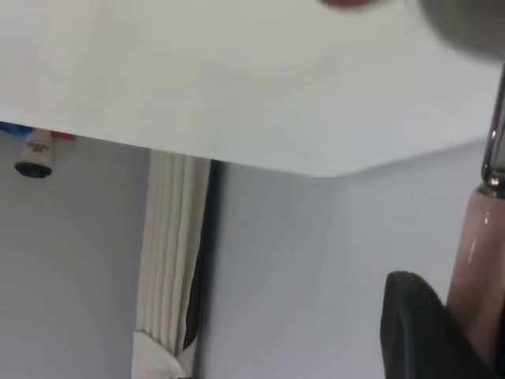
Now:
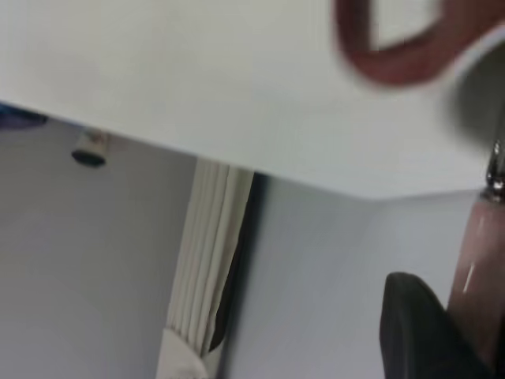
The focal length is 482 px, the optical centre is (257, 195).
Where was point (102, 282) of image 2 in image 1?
[62, 296]
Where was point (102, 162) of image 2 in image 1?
[49, 172]
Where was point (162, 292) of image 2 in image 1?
[126, 299]
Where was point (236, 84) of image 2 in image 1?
[192, 64]
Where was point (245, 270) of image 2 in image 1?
[211, 264]
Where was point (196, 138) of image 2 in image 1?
[153, 129]
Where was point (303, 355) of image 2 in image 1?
[278, 339]
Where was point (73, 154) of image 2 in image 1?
[17, 166]
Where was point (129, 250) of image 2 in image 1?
[88, 260]
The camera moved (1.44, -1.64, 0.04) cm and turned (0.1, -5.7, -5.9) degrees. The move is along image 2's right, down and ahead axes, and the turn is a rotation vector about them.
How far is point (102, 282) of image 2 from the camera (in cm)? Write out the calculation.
Match in image 1: (62, 296)
Lens distortion: small
Corrected for the turn = (62, 296) rotated by (-0.1, 5.7, 5.9) degrees = (107, 276)
Disparity in y = 276 - 282 = -6 px, too small to triangulate
Estimated depth: about 128.6 cm
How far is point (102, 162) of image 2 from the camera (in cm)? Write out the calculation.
Match in image 1: (49, 172)
Lens distortion: small
Corrected for the turn = (49, 172) rotated by (-0.1, 5.7, 5.9) degrees = (107, 156)
Disparity in y = 156 - 162 = -6 px, too small to triangulate
Estimated depth: about 128.8 cm
